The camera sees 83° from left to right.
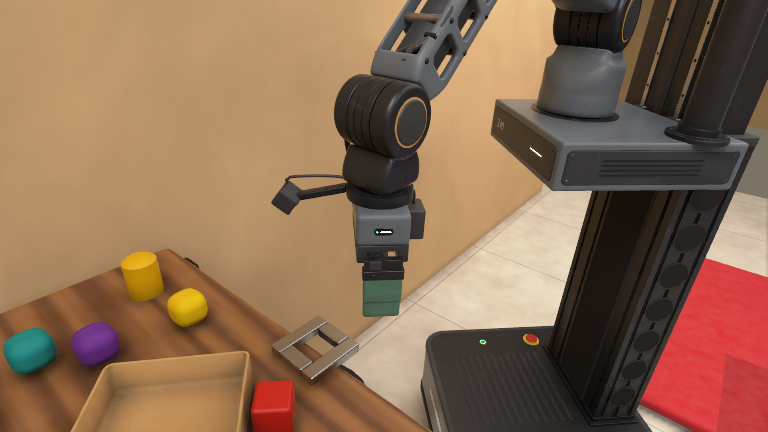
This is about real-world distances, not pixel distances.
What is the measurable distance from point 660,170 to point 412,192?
47.1 cm

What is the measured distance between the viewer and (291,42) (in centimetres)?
100.1

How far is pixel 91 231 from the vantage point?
790 mm

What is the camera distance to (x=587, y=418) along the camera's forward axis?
1078 millimetres

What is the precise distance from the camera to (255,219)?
1084 mm

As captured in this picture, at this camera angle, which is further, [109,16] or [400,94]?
[109,16]

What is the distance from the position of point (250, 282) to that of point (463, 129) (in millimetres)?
1098

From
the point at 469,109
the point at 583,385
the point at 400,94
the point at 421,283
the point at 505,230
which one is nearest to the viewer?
the point at 400,94

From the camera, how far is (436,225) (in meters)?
1.89

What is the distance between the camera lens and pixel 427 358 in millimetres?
1280

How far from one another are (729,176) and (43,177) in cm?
111.5

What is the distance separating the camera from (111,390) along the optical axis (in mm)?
529

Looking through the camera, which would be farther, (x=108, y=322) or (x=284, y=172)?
(x=284, y=172)

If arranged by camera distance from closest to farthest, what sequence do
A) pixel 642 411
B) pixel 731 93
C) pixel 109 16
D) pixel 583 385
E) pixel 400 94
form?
1. pixel 400 94
2. pixel 731 93
3. pixel 109 16
4. pixel 583 385
5. pixel 642 411

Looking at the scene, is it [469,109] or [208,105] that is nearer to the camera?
[208,105]

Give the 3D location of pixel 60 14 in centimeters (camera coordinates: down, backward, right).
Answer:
(-30.7, -65.8, -49.3)

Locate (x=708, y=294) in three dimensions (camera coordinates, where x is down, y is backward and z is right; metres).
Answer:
(0.350, -1.925, 1.447)

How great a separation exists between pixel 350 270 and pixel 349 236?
13.7cm

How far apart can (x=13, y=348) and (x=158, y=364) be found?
0.619 feet

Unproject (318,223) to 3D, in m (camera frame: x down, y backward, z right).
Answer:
(0.022, -1.276, -0.194)

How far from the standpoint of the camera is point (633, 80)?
914 mm

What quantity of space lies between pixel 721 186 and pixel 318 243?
0.97 metres

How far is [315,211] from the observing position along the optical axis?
1.25m
